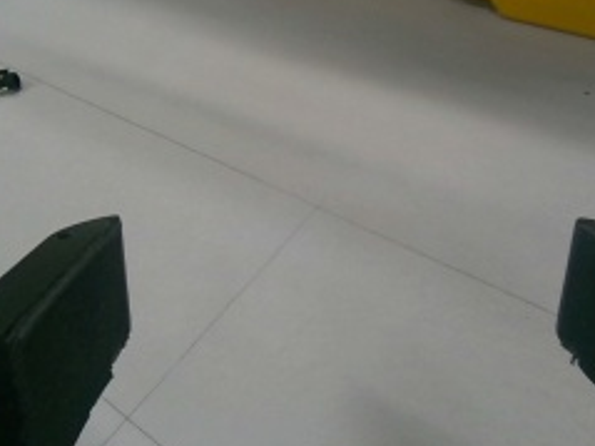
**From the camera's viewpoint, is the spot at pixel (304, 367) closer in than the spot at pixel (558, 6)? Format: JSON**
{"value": true}

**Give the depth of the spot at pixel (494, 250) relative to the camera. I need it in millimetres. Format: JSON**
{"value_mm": 178}

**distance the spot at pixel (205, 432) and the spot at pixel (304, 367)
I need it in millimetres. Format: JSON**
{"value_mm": 33}

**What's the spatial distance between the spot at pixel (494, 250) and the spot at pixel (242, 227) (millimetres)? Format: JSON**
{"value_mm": 86}

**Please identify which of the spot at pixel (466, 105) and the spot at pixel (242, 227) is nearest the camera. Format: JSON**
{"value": "spot at pixel (242, 227)"}

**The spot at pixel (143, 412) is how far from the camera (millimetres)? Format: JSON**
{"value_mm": 154}

